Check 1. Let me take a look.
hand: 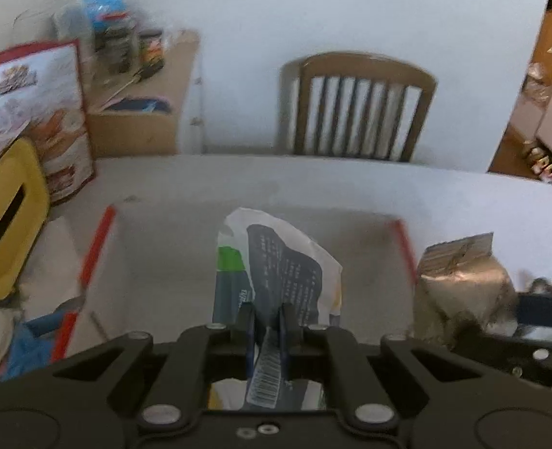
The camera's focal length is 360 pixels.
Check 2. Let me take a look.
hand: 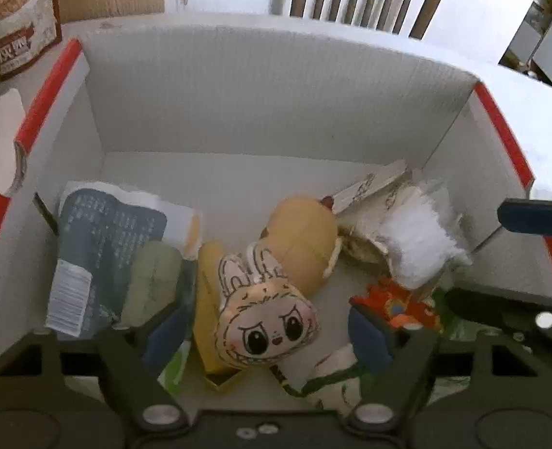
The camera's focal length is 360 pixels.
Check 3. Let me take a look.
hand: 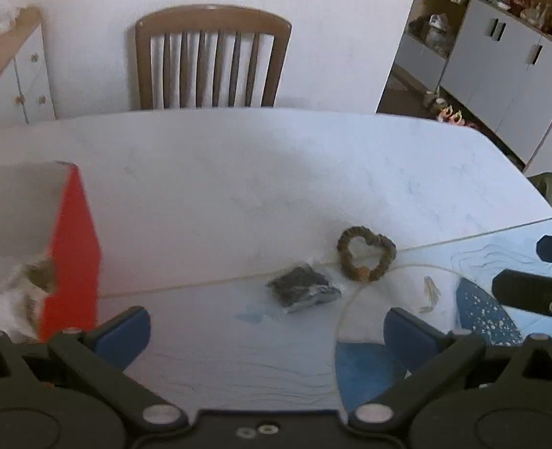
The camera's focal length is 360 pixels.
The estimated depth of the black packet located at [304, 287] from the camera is 30.0 centimeters.
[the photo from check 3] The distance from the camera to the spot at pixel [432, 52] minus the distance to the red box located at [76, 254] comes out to 209.5 centimeters.
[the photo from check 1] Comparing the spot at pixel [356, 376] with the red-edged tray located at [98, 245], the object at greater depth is the red-edged tray located at [98, 245].
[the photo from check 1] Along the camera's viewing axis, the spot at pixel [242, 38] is 96.6 centimeters out.
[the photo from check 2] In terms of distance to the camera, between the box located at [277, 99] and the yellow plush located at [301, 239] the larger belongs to the box.
